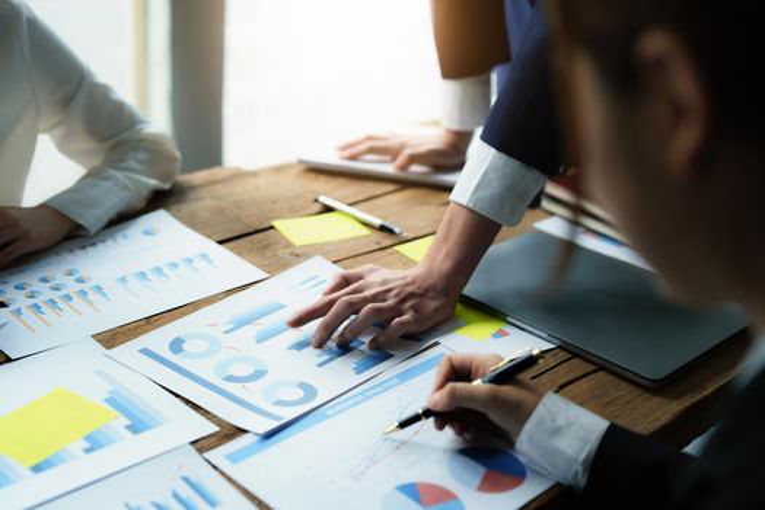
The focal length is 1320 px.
Give an estimate of the overall length of the white paper document @ column 258, row 353. [centimeters] Digits only.
Answer: 27
The yellow sticky note @ column 319, row 228: how long in centimeters? Digits only.
Answer: 10
Depth of the yellow sticky note @ column 319, row 228 from the viewer in centimeters? Digits only.
Answer: 142
